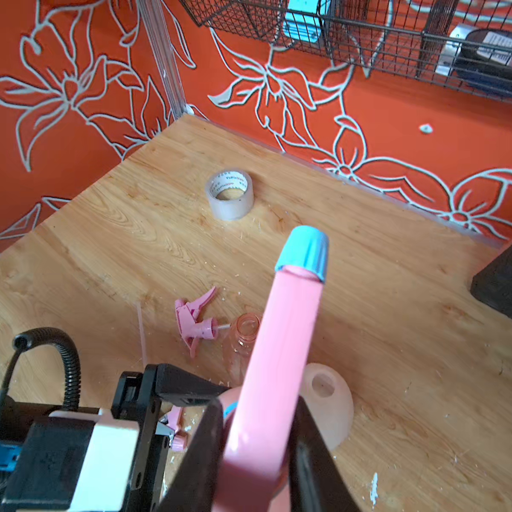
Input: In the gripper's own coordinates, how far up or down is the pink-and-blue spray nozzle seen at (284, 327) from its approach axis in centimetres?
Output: up: 3.4 cm
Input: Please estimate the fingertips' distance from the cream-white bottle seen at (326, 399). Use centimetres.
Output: roughly 19.6 cm
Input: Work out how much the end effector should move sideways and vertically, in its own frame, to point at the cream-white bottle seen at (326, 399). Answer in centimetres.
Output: right: 6.2 cm, down: 14.5 cm
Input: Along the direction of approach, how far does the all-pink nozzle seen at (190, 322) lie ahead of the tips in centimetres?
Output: roughly 29.0 cm
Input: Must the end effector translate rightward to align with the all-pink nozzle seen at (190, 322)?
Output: no
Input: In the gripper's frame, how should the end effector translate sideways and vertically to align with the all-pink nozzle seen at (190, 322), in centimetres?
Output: left: 10.7 cm, down: 20.7 cm
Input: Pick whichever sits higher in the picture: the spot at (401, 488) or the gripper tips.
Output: the gripper tips
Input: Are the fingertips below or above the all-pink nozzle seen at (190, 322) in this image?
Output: below
